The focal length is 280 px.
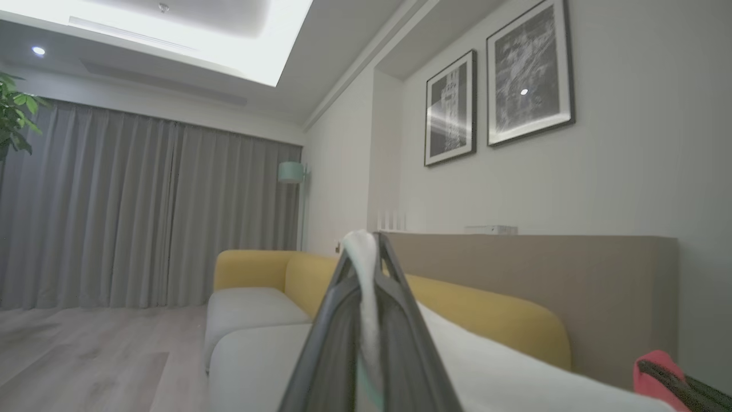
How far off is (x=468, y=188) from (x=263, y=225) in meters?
2.714

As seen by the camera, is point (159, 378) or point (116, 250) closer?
point (159, 378)

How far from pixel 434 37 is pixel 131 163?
3216mm

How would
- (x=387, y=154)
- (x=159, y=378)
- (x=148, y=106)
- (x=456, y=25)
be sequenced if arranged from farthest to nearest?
(x=148, y=106)
(x=387, y=154)
(x=456, y=25)
(x=159, y=378)

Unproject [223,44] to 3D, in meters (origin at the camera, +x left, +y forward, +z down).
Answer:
(1.303, 2.497, -1.597)

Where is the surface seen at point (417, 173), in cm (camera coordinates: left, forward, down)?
(-36.5, 201.3, -32.9)

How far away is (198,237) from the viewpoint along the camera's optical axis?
3.167 metres

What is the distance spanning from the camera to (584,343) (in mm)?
785

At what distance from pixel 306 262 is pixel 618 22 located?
2181 mm

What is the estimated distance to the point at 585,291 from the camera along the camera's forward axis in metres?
0.794

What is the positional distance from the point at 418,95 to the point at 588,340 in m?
1.847

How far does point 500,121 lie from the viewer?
1409 millimetres

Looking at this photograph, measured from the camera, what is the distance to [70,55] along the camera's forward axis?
7.847 feet

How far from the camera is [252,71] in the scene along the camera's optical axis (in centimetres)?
275.6

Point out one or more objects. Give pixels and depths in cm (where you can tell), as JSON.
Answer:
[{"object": "beige ledge", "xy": [544, 275], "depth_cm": 90.4}, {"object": "garment", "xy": [368, 309]}]

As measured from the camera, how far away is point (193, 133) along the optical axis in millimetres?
3225

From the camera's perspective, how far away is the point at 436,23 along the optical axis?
66.81 inches

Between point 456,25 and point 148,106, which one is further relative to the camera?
point 148,106
